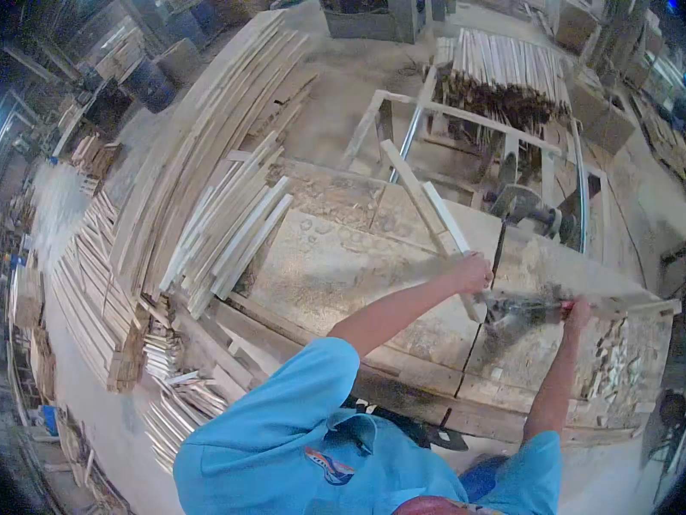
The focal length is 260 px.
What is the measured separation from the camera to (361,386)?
1.896 ft

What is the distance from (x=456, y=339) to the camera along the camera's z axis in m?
0.588

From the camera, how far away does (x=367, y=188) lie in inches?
30.11

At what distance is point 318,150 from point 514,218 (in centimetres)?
151.0

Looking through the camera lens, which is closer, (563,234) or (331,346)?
(331,346)

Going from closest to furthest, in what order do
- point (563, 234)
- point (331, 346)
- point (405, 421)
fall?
point (331, 346) → point (405, 421) → point (563, 234)

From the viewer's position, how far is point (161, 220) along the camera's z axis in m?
1.464

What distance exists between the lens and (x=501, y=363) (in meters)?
0.543

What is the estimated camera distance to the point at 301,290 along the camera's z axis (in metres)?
0.695

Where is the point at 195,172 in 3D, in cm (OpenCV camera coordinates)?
(-101.6, -57.5, 153.8)

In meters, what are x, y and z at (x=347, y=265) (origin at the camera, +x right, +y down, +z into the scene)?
(0.013, 0.020, 0.693)

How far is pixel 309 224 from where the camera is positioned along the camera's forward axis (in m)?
0.750

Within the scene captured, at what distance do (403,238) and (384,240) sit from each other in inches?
2.05

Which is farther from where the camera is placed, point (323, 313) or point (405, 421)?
point (323, 313)

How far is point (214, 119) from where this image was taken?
1498mm

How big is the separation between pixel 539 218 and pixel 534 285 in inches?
10.76

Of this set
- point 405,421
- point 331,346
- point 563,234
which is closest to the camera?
point 331,346

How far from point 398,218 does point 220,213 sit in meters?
0.547

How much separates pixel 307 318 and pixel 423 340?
0.988ft

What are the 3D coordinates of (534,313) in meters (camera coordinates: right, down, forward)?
(0.508, 0.154, 0.553)

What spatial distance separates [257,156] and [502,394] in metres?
1.040

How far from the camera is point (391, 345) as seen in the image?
60.9 centimetres
